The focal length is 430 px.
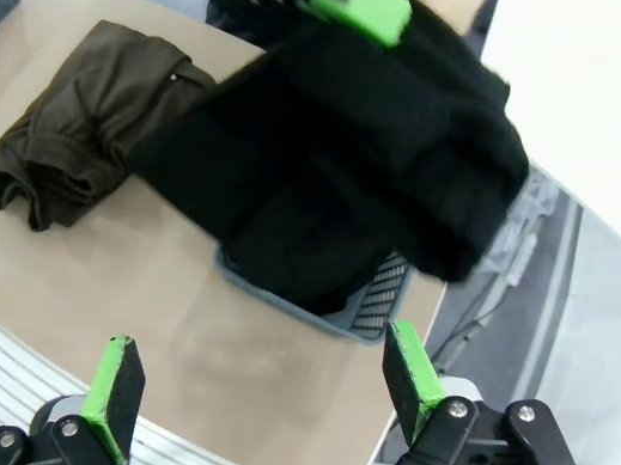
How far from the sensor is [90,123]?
0.525 metres

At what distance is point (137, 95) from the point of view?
0.554 metres

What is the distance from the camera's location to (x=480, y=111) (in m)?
0.153

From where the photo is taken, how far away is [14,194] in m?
0.524

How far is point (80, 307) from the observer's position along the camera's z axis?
53.6 cm

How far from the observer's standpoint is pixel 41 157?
0.491 m

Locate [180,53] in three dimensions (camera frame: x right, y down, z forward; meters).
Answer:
(-0.190, -0.266, 0.585)

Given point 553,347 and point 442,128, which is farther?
point 553,347

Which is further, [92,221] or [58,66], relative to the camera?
[58,66]

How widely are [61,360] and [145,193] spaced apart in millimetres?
270

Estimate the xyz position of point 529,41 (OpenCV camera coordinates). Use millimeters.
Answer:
(536, -457, 889)

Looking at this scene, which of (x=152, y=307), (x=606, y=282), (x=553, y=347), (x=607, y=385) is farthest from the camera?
(x=553, y=347)

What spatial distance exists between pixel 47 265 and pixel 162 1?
5.273 feet

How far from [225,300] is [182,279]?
0.067 m

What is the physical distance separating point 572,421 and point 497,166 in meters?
1.591

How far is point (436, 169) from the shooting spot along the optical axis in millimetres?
157

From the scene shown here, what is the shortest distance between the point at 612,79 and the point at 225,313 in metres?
1.154

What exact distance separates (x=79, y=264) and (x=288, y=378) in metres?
0.334

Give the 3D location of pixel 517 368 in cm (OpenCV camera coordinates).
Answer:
(87.6, 57.1, 163.1)

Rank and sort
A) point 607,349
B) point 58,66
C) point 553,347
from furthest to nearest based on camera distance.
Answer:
point 553,347
point 607,349
point 58,66

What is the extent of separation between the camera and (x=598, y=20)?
101.8cm

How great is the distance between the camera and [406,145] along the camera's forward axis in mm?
149

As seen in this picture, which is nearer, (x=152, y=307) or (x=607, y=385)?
(x=152, y=307)
